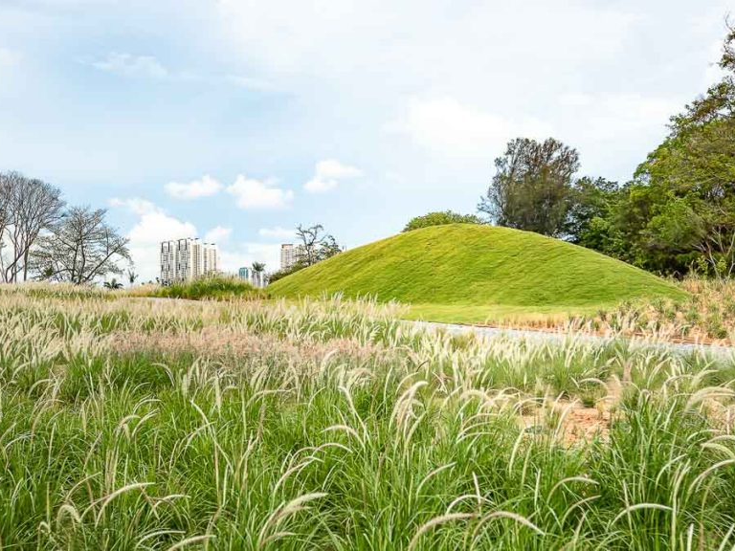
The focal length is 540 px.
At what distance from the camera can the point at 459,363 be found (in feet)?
14.4

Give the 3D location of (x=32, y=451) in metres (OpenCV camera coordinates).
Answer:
(-1.48, 0.78, 2.44)

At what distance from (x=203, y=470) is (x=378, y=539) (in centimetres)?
101

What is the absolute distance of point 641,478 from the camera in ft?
5.85

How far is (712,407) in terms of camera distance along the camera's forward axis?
324 cm

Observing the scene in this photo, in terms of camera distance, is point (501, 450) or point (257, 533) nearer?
point (257, 533)

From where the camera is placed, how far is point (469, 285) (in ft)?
62.2

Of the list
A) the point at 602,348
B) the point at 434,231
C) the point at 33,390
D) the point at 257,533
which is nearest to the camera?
the point at 257,533

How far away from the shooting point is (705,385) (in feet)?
12.8

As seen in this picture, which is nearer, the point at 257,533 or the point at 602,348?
the point at 257,533

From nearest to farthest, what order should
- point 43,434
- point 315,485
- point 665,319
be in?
point 315,485 < point 43,434 < point 665,319

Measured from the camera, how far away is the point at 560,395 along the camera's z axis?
3.50 meters

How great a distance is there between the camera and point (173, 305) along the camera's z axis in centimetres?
857

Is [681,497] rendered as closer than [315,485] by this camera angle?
Yes

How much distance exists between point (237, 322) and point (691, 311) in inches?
329

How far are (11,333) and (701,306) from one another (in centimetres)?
1164

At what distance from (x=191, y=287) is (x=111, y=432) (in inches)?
754

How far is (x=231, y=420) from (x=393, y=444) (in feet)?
3.10

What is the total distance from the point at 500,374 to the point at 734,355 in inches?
86.9

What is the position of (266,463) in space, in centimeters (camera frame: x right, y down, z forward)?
(-42, 78, 225)

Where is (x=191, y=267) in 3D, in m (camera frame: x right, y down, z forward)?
(-14.74, -0.69, 45.91)

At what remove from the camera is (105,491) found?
1954 millimetres

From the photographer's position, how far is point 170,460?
2.29 meters
